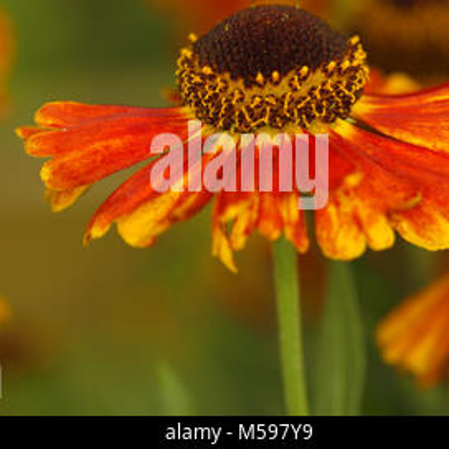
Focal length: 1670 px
I'm curious how wide the orange and yellow petal @ (94,141) is.
Answer: 0.9 cm
What's the physical length of the yellow pollen ring @ (273,93)?
[A] 4.3 cm
[B] 8.8 cm
[C] 2.1 cm
Answer: C
Based on this photo, what's the distance between the orange and yellow petal @ (94,141) and the yellow pollen ring @ (273,93)?
Answer: 2.1 cm
What distance separates the yellow pollen ring @ (273,93) from the camera?
[A] 13.7 cm
[B] 6.8 cm
[C] 19.5 cm
[D] 9.7 cm
Answer: C
